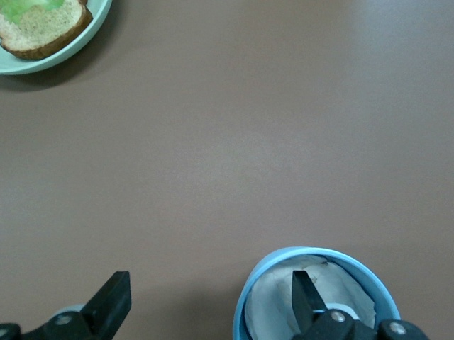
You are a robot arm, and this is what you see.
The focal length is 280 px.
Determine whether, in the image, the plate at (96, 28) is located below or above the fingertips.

above

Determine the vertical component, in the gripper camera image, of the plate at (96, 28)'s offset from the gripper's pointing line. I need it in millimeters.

193 up

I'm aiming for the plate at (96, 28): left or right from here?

left

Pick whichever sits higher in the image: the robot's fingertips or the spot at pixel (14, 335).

the robot's fingertips

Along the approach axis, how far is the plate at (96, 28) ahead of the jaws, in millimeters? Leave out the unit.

118

